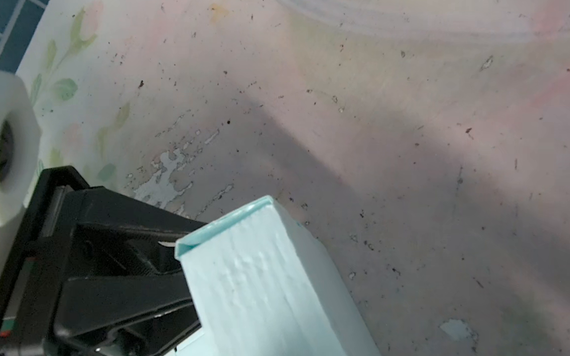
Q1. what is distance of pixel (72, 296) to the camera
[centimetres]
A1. I'd say 12.7 cm.

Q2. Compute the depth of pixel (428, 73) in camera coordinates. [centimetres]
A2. About 20.6 cm from the camera.

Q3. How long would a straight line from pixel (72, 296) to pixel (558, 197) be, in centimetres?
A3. Around 22.1 cm.

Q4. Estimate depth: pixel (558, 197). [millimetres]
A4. About 162 mm from the camera.

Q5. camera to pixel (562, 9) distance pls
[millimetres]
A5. It's 180 mm away.

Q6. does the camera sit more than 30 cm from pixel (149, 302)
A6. No

